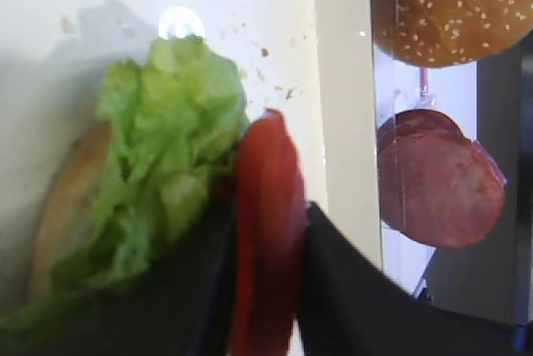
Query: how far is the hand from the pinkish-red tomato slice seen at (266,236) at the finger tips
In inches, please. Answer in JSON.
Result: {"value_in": 0.9}
